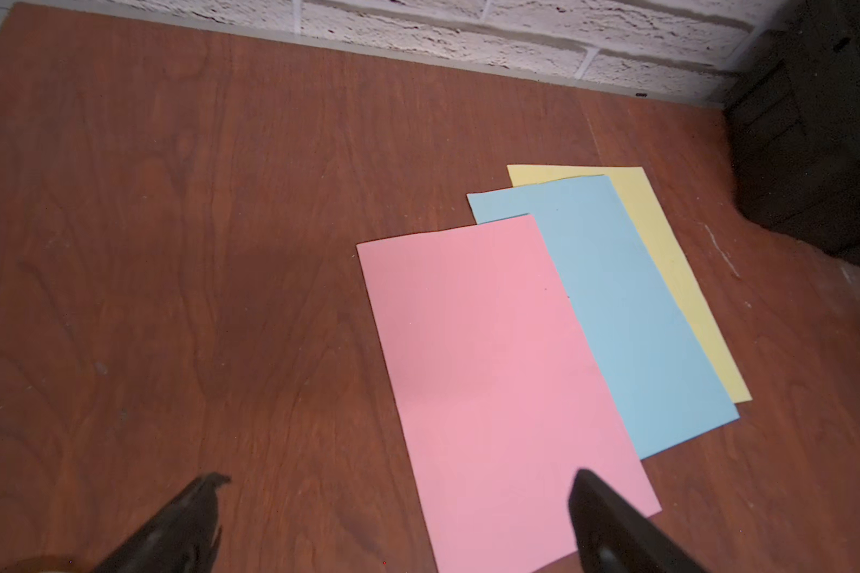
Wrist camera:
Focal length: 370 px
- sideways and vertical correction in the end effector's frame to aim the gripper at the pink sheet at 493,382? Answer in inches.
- Right 2.6 inches, down 3.3 inches.
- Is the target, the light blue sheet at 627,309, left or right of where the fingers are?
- Right.
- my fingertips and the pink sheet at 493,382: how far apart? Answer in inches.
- 6.5 inches.
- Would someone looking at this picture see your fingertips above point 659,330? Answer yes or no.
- No.
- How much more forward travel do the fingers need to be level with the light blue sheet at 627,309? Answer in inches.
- 7.3 inches.
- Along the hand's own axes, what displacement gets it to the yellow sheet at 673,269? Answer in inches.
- Right 9.4 inches, down 1.9 inches, forward 8.7 inches.
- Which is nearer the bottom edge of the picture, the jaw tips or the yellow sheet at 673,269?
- The jaw tips.
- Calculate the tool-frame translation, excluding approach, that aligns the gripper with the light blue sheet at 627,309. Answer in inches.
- Right 7.2 inches, down 2.5 inches.
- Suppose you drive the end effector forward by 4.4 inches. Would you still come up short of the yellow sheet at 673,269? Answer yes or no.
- Yes.
